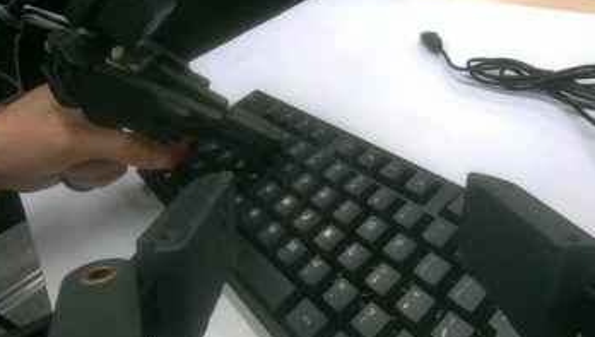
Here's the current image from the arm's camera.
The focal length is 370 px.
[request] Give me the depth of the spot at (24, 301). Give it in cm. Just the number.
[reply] 110.8
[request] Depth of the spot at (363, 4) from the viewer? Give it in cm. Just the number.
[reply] 49.2
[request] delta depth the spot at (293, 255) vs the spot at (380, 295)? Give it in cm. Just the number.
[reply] 2.9
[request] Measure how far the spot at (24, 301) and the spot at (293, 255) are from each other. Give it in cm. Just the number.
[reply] 125.3
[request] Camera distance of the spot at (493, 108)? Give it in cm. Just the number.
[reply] 27.8
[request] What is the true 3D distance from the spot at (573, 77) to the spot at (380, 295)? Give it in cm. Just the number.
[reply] 22.1
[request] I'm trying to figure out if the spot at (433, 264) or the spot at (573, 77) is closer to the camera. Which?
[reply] spot at (433, 264)
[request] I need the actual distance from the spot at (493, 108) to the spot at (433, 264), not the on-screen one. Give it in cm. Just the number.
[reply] 16.3
